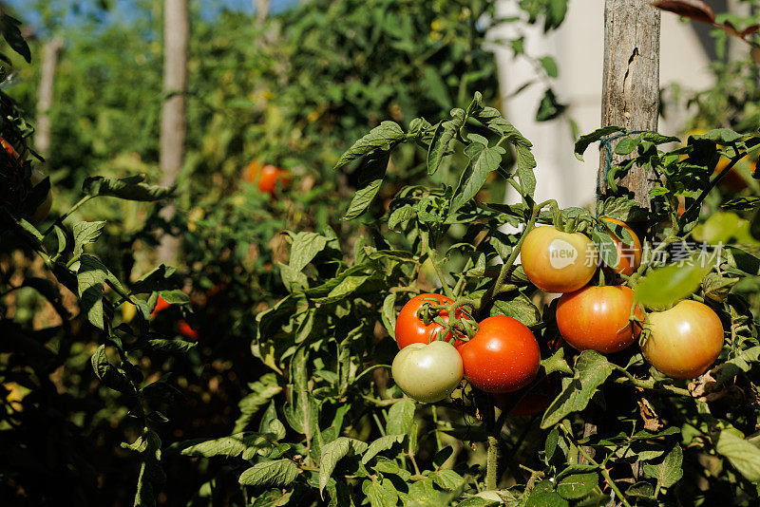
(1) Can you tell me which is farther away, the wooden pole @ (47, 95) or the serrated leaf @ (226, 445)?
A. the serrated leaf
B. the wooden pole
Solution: B
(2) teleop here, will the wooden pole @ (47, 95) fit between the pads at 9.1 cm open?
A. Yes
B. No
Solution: A
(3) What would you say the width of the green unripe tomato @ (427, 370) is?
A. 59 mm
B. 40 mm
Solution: A
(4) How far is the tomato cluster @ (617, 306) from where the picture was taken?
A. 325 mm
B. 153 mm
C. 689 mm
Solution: C
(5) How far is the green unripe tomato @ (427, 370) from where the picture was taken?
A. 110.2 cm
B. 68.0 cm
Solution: B
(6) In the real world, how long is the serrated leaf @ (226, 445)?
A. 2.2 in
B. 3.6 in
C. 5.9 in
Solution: B
